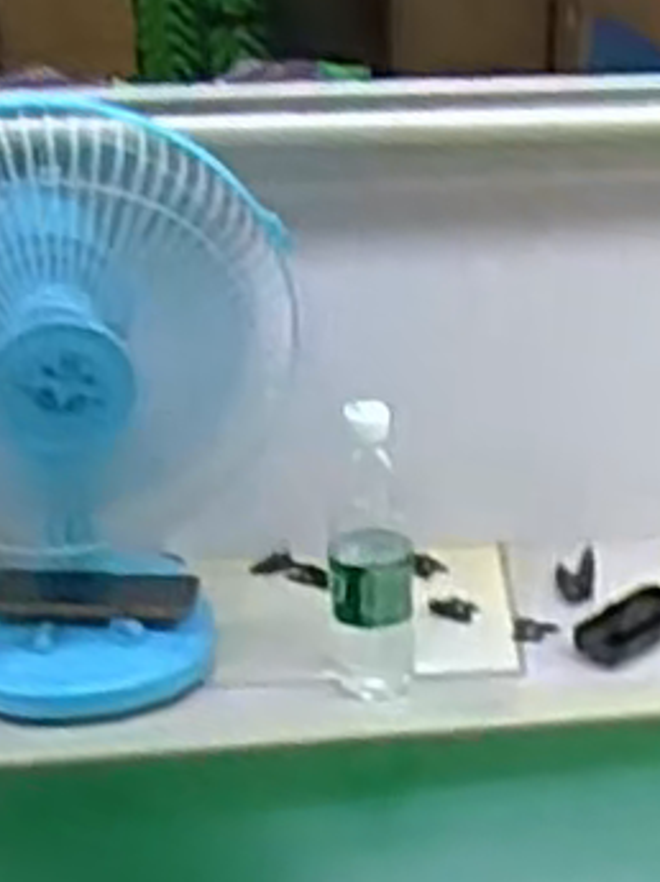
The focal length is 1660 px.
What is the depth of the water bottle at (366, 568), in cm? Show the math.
Opposite edges: (372, 398), (370, 702)
True size ≈ 22.5 cm
Apparent size = √((372 − 370)² + (702 − 398)²) = 304 px
Distance from the camera = focal length × true size / apparent size = 1660 × 22.5 / 304 = 122.9 cm
